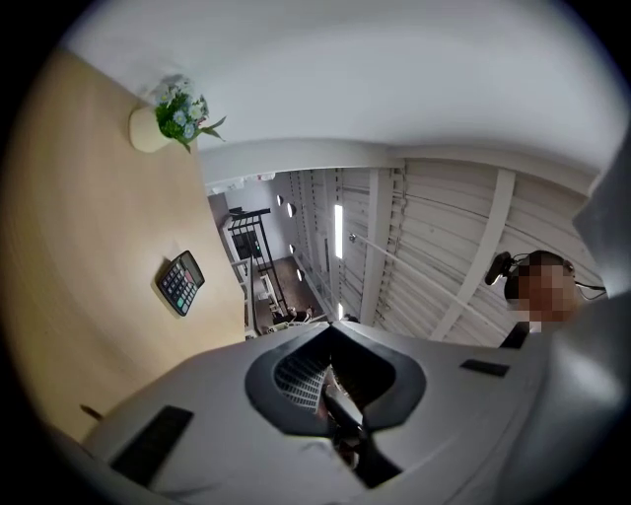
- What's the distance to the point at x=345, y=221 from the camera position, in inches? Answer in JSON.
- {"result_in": 150.8}
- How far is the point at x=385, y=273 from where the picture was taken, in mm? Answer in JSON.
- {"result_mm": 2947}
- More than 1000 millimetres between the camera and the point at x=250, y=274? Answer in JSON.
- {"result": true}
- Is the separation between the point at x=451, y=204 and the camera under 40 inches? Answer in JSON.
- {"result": false}
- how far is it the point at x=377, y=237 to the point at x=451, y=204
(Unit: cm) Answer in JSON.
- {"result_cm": 124.9}
